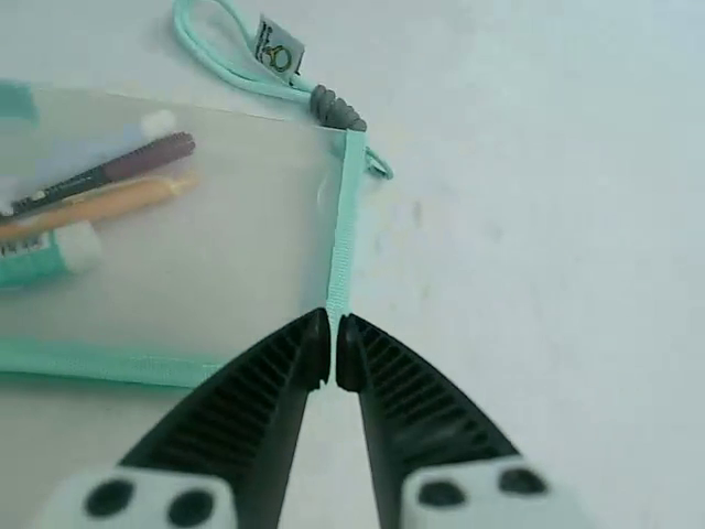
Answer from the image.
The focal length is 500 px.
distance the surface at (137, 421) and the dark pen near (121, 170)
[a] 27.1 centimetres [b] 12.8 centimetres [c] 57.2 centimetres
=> [b] 12.8 centimetres
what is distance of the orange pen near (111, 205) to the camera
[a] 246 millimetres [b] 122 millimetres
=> [a] 246 millimetres
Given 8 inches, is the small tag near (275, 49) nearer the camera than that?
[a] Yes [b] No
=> [b] No
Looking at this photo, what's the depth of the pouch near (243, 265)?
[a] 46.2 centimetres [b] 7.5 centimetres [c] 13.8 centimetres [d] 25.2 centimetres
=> [d] 25.2 centimetres
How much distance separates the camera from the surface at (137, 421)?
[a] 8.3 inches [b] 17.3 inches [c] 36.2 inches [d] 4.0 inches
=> [a] 8.3 inches
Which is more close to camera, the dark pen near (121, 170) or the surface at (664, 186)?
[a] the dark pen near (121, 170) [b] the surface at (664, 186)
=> [a] the dark pen near (121, 170)
